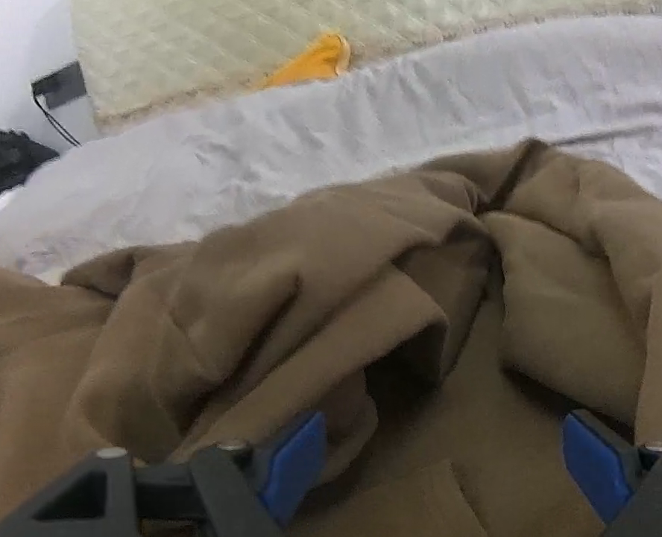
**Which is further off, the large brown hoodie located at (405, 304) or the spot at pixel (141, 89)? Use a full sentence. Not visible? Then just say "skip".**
Comparing the large brown hoodie located at (405, 304) with the spot at pixel (141, 89), the object at greater depth is the spot at pixel (141, 89).

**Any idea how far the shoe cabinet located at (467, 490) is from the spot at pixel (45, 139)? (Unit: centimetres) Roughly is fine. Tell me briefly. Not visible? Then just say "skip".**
skip

